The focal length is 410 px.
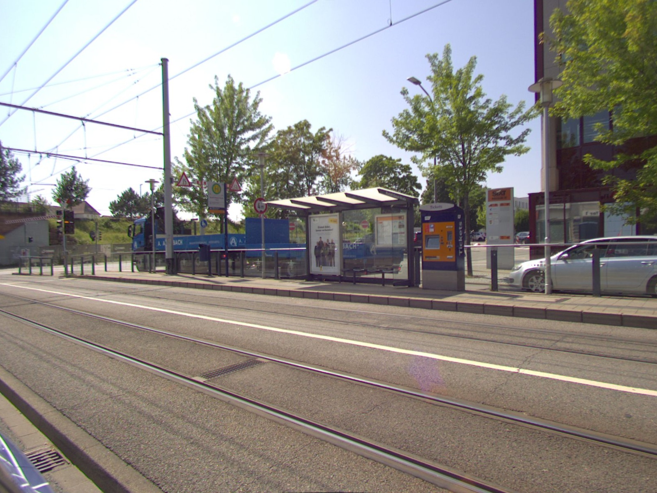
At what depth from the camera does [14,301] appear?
1175cm

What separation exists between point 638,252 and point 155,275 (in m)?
16.5

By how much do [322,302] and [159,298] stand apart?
469 centimetres

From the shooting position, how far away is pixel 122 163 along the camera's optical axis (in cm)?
1744

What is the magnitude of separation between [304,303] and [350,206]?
4082mm

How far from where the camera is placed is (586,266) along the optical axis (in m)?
9.63

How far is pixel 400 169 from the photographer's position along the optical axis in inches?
2238

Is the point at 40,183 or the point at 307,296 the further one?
the point at 40,183

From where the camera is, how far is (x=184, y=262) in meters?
20.9

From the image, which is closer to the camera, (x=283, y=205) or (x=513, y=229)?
(x=283, y=205)

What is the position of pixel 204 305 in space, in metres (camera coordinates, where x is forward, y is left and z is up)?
(9.32, 2.81, -1.29)

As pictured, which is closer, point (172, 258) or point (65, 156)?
point (65, 156)

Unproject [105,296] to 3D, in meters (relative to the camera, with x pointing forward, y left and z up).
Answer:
(11.75, 6.36, -1.39)

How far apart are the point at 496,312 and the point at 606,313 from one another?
1560 millimetres

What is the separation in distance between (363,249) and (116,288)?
8.67 metres

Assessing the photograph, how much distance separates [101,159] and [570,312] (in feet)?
57.4

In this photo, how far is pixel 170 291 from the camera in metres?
12.6

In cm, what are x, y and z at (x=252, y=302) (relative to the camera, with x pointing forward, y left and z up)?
(958, 176, -126)

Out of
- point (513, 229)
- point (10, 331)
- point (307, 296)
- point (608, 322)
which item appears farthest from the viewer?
point (513, 229)

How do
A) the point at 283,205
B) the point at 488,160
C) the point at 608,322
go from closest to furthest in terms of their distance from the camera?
the point at 608,322
the point at 283,205
the point at 488,160

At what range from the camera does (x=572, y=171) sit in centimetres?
1944

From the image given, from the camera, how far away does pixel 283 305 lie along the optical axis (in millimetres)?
8999

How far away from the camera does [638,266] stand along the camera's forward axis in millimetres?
8986
